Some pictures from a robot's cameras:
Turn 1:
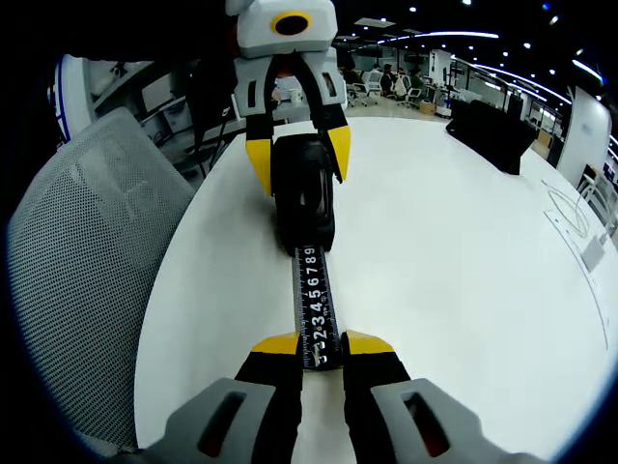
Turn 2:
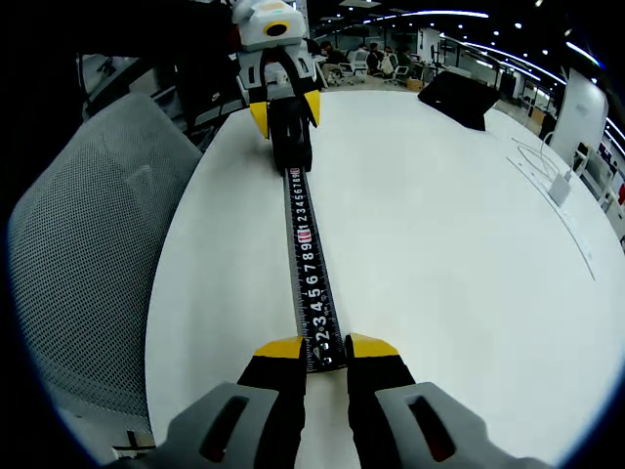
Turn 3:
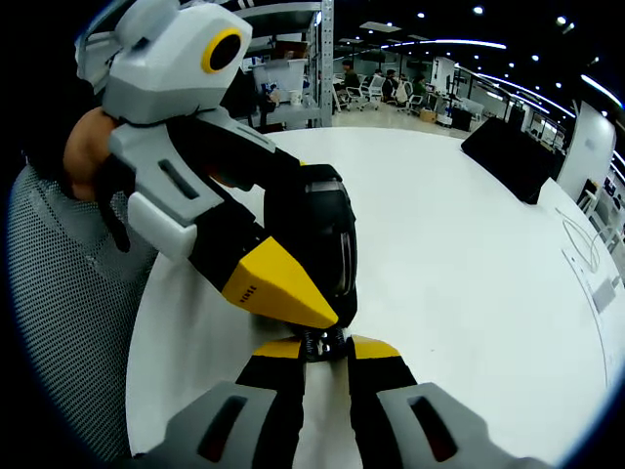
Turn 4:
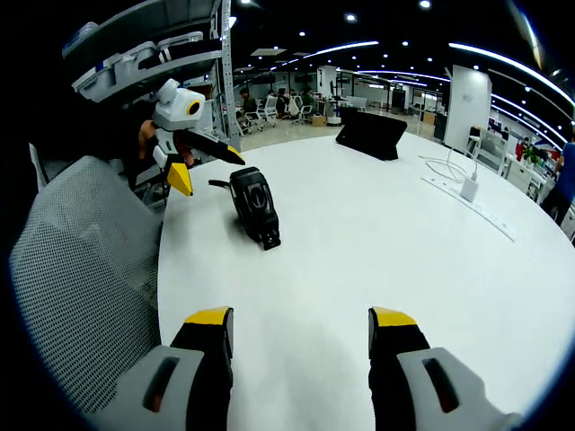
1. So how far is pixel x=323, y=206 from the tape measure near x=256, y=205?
Straight line: 12.9 cm.
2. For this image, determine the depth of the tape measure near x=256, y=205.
Roughly 23.0 cm.
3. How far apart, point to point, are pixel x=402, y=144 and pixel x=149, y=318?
roughly 91.9 cm
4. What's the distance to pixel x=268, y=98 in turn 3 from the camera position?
About 85.3 cm.
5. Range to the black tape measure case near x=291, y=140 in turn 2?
It's roughly 20.6 cm from the lens.
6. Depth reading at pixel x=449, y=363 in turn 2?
About 10.3 cm from the camera.
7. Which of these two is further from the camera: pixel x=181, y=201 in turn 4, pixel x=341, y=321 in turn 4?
That would be pixel x=181, y=201 in turn 4.
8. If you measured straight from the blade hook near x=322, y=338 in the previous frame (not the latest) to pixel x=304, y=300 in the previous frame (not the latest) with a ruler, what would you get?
I get 4.7 cm.
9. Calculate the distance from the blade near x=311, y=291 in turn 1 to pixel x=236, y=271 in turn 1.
It's about 7.4 cm.
